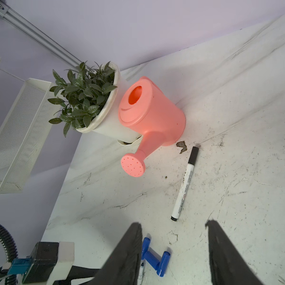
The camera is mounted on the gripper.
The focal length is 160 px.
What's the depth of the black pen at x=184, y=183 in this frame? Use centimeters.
That's 30.0 cm.
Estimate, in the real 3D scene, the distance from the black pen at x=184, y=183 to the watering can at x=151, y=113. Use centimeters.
Straight line: 13.9 cm.
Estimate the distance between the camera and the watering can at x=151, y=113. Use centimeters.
It's roughly 29.1 cm from the lens.
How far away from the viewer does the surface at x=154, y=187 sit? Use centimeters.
Approximately 36.7 cm.
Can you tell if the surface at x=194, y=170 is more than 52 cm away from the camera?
no
